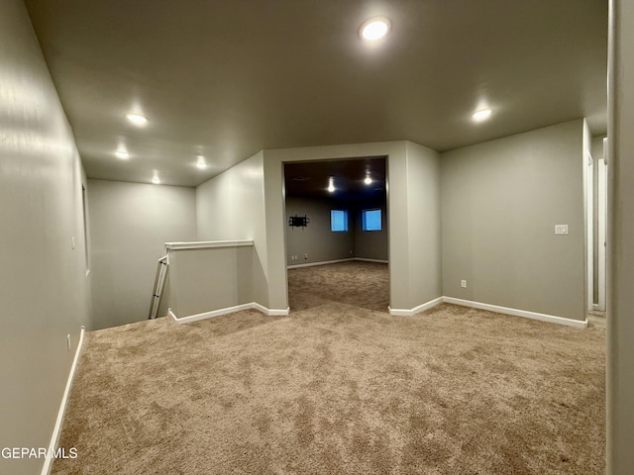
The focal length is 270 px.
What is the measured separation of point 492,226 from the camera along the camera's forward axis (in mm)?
3582

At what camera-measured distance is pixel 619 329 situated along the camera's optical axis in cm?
68

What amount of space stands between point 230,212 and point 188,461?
395cm

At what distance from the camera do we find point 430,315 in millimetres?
3543

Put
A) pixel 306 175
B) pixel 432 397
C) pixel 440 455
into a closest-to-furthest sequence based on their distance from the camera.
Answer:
pixel 440 455 → pixel 432 397 → pixel 306 175

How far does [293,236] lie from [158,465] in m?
7.49

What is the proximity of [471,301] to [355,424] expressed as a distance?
301 centimetres

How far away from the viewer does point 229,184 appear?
15.9 ft

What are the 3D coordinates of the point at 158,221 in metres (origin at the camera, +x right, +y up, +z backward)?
(-3.67, 0.38, -6.16)

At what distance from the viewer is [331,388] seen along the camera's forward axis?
1960 millimetres

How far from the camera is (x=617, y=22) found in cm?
66

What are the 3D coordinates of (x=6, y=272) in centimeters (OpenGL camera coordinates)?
(-122, -14, -104)

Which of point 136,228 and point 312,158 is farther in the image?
point 136,228

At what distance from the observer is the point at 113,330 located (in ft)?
10.8

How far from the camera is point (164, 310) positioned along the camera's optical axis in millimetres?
4426

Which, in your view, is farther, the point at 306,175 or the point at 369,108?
the point at 306,175

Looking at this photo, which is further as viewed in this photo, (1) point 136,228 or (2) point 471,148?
(1) point 136,228

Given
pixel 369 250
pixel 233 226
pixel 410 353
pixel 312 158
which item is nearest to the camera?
pixel 410 353

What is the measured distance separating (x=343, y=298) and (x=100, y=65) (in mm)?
4095

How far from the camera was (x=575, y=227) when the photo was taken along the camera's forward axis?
2.99 metres

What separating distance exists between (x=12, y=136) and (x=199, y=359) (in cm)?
206

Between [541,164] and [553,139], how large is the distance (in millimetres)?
296

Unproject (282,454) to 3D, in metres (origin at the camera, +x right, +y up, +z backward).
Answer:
(-0.18, -1.14, -1.39)
